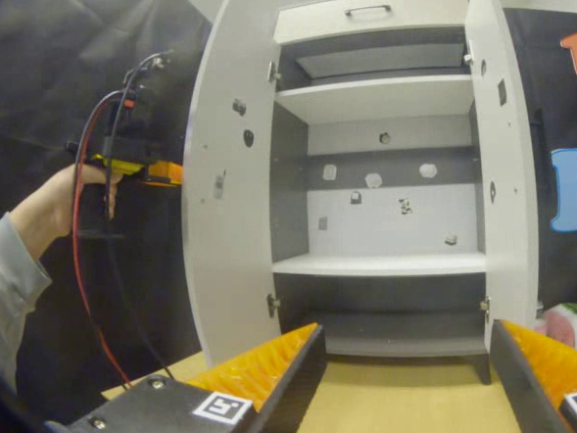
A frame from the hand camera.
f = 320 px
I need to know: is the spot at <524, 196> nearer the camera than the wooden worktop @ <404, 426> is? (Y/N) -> Y
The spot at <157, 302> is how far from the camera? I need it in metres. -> 1.034 metres or so.
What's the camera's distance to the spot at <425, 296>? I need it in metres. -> Estimated at 0.869 metres.
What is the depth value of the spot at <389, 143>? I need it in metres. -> Somewhere near 0.862 metres.
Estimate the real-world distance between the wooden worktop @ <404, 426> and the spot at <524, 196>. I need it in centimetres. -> Somewhere around 52.0 centimetres.
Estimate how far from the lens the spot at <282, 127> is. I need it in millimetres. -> I'd say 805 millimetres.
